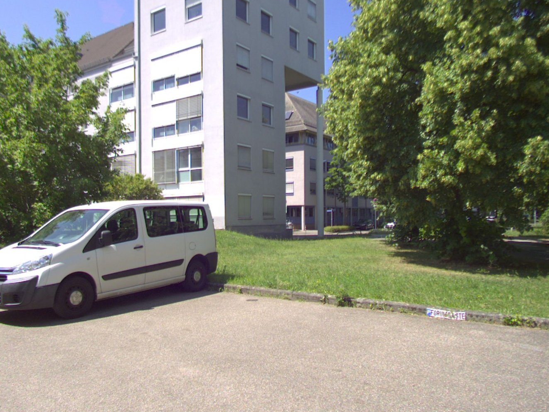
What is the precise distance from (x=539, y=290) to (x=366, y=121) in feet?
21.7

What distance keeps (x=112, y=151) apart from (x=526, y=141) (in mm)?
13092

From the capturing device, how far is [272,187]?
28888mm

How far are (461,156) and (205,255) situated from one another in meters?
6.37

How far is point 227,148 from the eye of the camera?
25.0 m

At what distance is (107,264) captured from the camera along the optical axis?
658 centimetres

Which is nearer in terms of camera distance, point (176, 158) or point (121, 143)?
point (121, 143)

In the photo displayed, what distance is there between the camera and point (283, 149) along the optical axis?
30.1 metres

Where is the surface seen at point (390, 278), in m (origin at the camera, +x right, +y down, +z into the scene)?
(2.16, 1.35, 8.20)

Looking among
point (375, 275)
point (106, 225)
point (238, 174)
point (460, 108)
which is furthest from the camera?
point (238, 174)

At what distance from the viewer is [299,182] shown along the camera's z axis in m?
52.6

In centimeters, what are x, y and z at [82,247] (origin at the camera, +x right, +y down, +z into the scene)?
(-303, 63, 621)

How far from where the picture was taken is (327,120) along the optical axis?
16.8m

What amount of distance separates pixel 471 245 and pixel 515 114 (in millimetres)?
3866

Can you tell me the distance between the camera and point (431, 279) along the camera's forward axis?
815 cm

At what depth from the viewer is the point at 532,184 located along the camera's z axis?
10.5 metres

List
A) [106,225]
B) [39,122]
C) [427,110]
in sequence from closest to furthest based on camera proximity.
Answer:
[106,225], [427,110], [39,122]

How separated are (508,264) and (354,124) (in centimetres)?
547

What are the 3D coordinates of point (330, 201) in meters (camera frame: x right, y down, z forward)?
(7.40, -0.65, 58.15)

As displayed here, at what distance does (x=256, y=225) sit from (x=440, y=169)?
1702 centimetres

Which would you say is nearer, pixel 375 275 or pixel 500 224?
pixel 375 275

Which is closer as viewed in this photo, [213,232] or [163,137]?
[213,232]

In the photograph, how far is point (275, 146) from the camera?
29222 mm
